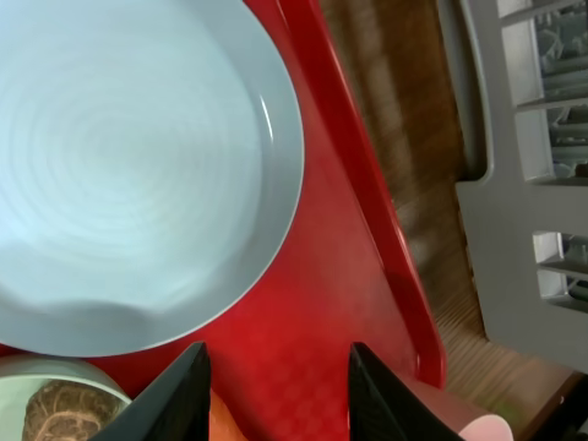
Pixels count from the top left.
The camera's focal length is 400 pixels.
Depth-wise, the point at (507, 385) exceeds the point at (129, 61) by 20.0 cm.
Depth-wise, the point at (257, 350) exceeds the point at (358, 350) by 15.7 cm.
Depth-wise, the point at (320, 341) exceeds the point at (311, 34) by 4.8 cm.
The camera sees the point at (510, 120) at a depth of 25.4 cm.
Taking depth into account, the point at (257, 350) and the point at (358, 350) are 16.9 cm apart.
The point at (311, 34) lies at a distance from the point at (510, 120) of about 13.7 cm.
